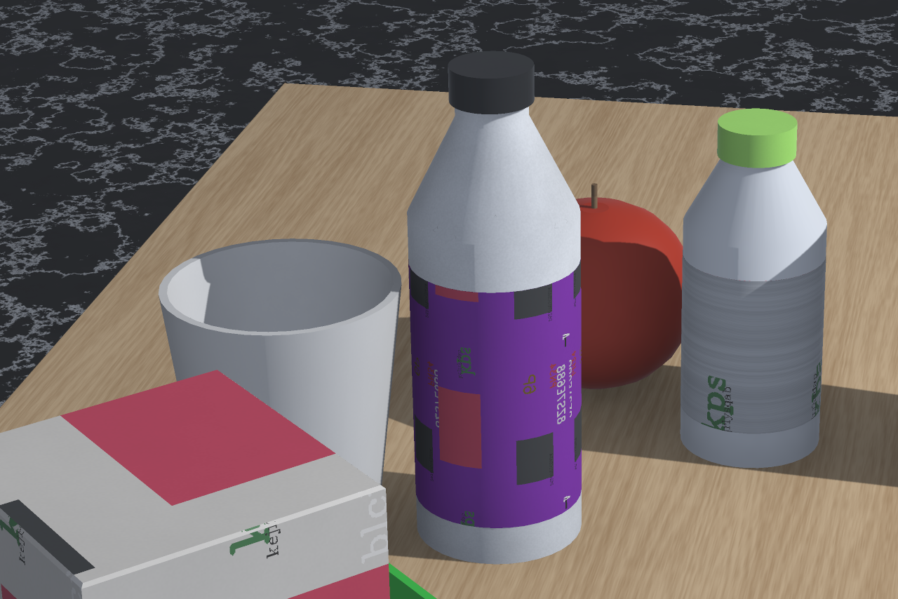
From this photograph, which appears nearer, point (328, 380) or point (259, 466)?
point (259, 466)

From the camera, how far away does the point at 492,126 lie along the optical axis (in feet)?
2.963

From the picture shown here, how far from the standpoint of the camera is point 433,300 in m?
0.920

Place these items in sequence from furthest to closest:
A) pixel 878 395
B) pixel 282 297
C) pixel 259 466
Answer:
1. pixel 878 395
2. pixel 282 297
3. pixel 259 466

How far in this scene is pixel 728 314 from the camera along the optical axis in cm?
99.3

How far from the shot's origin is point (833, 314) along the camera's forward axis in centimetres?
114.8

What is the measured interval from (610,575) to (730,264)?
130 mm

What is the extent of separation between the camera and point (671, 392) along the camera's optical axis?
1.080 meters

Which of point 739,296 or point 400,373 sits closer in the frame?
point 739,296

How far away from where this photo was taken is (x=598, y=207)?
1065 millimetres

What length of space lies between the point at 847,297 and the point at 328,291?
0.300 metres

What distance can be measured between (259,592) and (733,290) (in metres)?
0.450

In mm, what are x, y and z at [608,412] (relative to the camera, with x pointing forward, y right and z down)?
(1065, 65, 46)

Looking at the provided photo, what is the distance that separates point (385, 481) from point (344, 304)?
0.288 feet

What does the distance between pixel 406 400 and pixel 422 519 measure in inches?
4.73

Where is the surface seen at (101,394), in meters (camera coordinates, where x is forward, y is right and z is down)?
(1.091, -0.145, 0.040)

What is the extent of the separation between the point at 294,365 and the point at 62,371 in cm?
24.8

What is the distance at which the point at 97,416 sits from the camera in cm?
61.5

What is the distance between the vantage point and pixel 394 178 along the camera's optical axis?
131.3 centimetres

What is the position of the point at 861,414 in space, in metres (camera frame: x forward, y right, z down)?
(1.057, 0.167, 0.047)

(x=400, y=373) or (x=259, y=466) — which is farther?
(x=400, y=373)

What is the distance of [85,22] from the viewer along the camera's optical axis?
3.938 metres

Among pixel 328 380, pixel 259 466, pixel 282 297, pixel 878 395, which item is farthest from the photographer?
pixel 878 395
